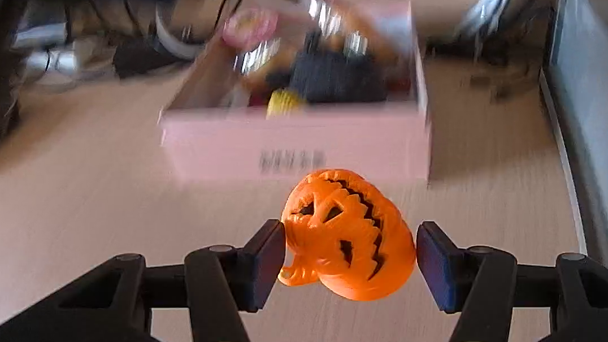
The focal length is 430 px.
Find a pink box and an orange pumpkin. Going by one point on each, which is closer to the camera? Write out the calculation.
Pink box: at (213, 140), depth ≈ 30.7 cm
Orange pumpkin: at (348, 237), depth ≈ 12.1 cm
Depths: 12.1 < 30.7
Closer: orange pumpkin
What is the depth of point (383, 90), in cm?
34.2
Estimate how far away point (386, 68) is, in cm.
35.4
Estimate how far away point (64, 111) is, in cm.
46.1
